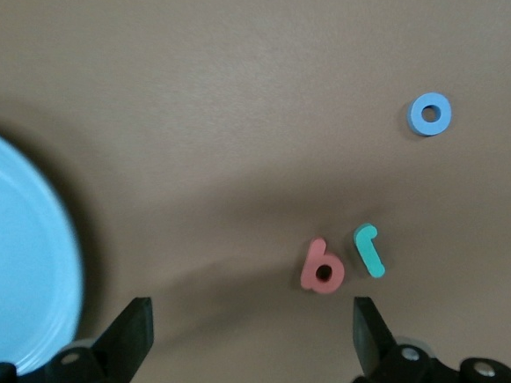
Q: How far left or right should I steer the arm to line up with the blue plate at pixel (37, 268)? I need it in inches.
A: left by 5.3
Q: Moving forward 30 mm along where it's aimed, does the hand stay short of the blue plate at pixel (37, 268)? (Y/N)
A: Y
